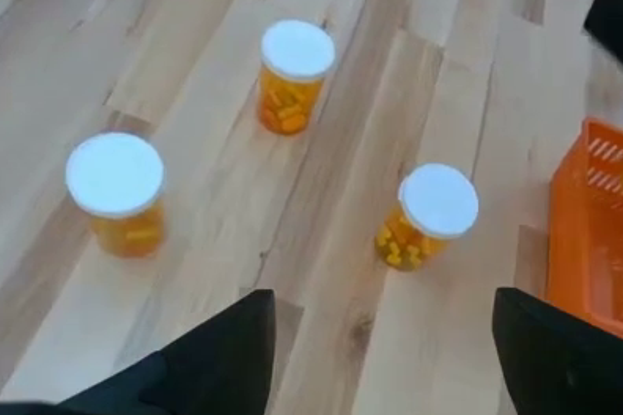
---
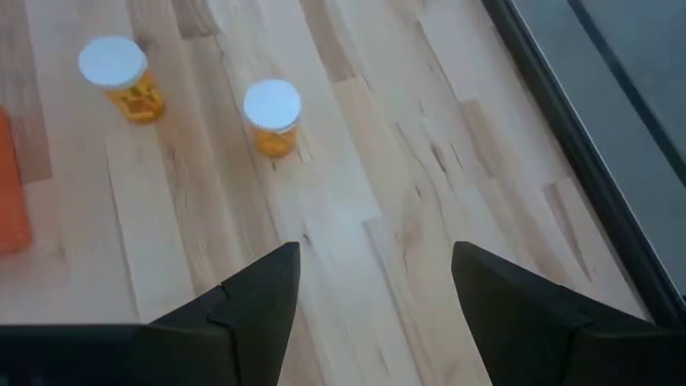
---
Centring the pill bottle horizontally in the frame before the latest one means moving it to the left.
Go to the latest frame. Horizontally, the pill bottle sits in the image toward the left.
